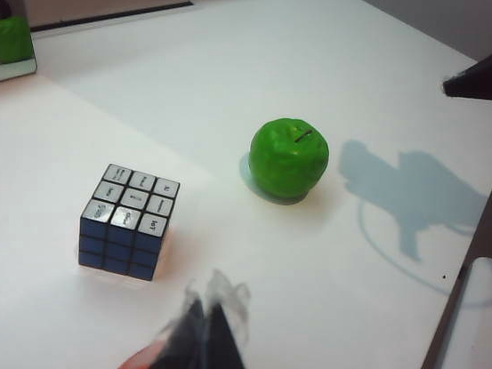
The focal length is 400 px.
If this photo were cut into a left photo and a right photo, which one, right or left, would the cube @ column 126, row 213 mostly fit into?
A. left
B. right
A
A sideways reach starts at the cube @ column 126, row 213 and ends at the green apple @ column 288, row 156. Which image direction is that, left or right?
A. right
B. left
A
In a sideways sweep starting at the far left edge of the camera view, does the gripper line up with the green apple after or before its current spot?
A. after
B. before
A
